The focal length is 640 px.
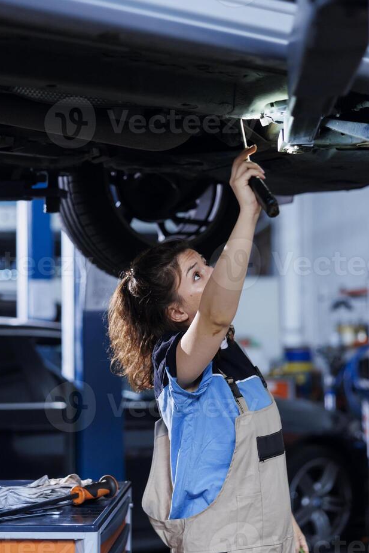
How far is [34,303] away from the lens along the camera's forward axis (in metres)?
5.34

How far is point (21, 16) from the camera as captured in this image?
105cm

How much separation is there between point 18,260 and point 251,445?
199 inches

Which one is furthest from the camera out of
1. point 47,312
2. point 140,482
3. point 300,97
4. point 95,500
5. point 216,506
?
point 47,312

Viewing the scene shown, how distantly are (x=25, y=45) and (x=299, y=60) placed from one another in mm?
500

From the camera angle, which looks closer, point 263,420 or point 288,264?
point 263,420

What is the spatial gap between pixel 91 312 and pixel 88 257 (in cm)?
60

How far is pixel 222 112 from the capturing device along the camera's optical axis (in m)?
1.46

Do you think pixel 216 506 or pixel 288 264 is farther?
pixel 288 264

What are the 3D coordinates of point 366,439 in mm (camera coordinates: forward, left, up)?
(3567, -1019, -912)

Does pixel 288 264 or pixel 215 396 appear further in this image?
pixel 288 264

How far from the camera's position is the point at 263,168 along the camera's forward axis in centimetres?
209

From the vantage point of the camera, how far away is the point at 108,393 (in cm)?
303

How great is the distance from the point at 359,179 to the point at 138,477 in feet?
6.46

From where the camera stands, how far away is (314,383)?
9.44 metres

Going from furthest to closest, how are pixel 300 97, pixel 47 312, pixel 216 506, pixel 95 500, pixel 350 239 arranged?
pixel 350 239 → pixel 47 312 → pixel 95 500 → pixel 216 506 → pixel 300 97

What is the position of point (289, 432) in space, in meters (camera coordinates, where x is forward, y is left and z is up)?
(3.64, -0.60, -0.89)

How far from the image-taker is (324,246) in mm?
12209

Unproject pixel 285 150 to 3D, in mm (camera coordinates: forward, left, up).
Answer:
(1473, -234, 292)

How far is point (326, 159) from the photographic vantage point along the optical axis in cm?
195

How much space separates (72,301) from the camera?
10.8ft

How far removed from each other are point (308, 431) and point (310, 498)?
37 cm

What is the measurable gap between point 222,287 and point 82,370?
1.86 m
